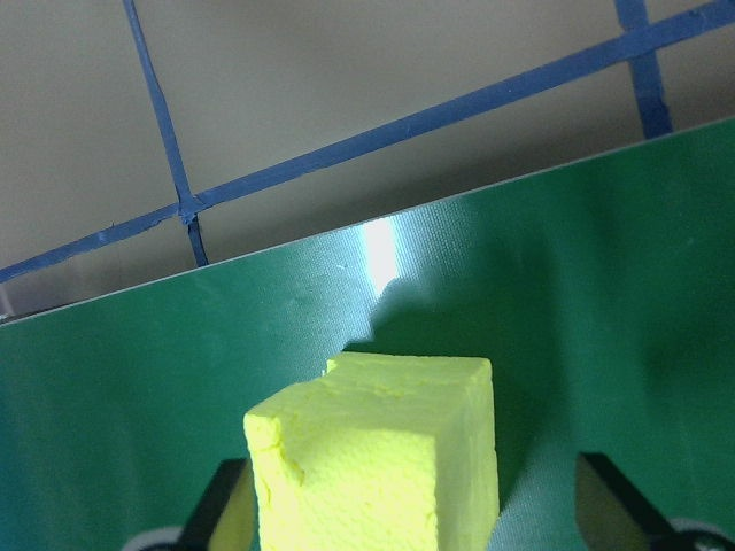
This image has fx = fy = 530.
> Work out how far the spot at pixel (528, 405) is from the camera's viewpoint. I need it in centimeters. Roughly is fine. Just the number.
18
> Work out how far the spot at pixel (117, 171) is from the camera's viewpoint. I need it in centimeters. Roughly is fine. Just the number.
33
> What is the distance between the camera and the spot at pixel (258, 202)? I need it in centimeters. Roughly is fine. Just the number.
29
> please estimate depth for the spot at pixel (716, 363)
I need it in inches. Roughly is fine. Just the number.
6
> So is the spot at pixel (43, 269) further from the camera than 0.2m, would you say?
yes
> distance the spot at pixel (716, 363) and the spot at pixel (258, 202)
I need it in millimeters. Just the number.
222
